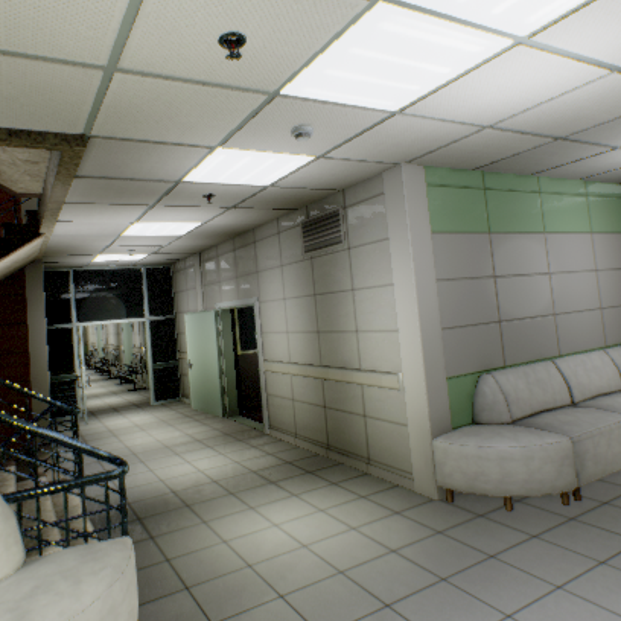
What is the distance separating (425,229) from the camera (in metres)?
5.01

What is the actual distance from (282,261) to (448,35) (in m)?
4.75

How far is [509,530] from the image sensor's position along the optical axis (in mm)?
4213

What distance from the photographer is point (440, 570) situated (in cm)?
367

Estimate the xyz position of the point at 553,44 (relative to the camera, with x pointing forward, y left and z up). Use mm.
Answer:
(2782, -1360, 1507)

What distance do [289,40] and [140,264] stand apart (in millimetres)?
9355

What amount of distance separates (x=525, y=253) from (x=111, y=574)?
208 inches

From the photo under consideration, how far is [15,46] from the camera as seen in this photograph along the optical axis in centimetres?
214

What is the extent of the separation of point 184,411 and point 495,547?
294 inches

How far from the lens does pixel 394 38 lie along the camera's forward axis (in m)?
2.51

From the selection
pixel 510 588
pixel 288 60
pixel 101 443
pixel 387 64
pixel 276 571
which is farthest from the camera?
pixel 101 443

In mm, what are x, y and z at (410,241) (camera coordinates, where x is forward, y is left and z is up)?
(4889, -969, 700)

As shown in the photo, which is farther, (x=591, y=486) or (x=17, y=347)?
(x=17, y=347)

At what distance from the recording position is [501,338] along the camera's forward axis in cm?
558

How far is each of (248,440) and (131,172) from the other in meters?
4.67

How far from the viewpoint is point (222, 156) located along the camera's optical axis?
4.05 meters

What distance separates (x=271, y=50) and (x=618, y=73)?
238cm

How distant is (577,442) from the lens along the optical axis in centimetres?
466

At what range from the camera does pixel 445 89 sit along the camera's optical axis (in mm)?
3208

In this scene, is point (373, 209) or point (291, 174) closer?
point (291, 174)

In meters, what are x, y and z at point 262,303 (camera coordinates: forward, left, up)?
(7.73, 0.79, 0.13)

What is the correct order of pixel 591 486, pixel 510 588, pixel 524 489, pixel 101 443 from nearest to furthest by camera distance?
pixel 510 588 → pixel 524 489 → pixel 591 486 → pixel 101 443
